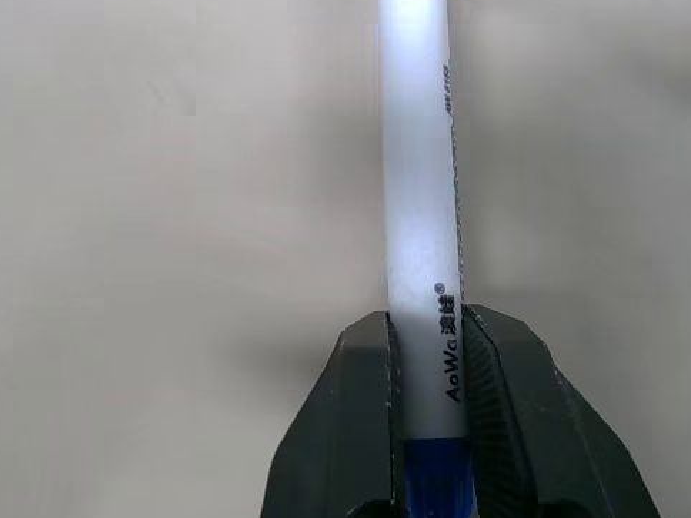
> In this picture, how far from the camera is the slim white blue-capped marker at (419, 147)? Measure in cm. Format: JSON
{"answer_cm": 10.1}
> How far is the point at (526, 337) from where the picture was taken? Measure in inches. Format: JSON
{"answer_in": 3.0}
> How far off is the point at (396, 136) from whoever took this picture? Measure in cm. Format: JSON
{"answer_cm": 10.3}
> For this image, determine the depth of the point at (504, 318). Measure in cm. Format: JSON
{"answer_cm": 8.4}
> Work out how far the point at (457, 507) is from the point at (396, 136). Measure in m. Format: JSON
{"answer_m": 0.064}
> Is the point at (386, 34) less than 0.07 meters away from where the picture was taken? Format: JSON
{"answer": false}
